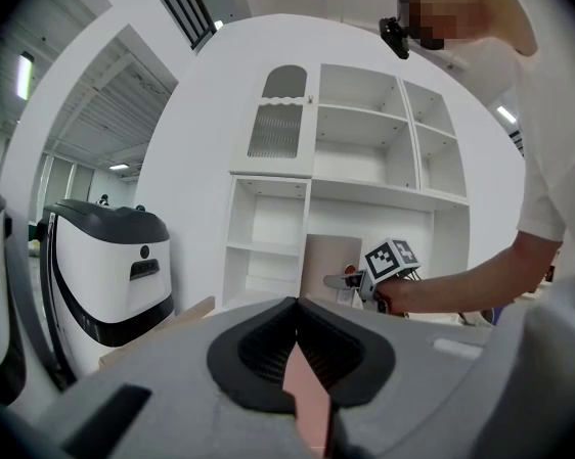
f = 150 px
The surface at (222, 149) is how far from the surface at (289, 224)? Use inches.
23.8 inches.
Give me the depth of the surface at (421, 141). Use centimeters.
53.6 centimeters.
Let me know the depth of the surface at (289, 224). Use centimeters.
75.4 centimeters.
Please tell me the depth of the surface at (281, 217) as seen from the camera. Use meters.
0.761 meters.
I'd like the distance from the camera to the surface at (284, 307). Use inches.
3.8 inches.
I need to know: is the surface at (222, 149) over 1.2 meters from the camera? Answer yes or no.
No.
